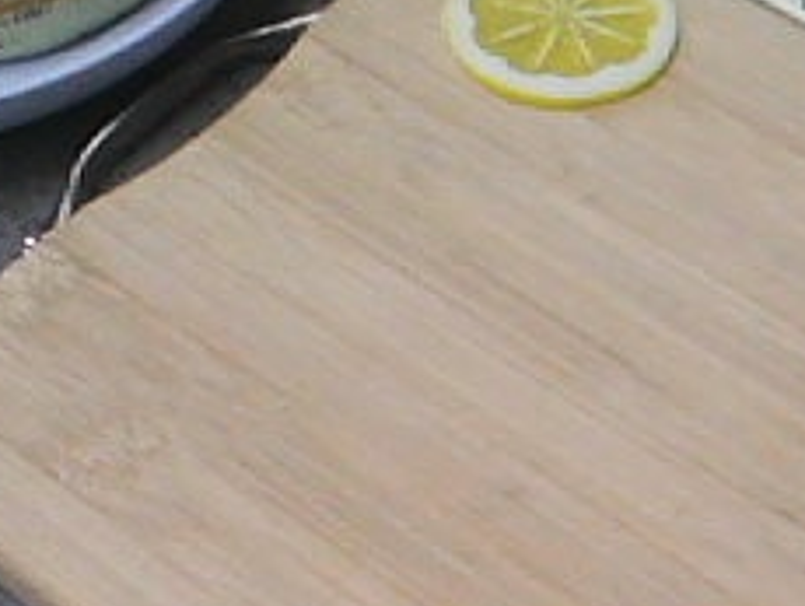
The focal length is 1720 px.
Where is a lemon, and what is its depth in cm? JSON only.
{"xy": [558, 26], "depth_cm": 43.0}
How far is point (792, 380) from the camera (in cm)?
37.6
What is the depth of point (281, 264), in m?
0.39
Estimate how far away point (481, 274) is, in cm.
39.0
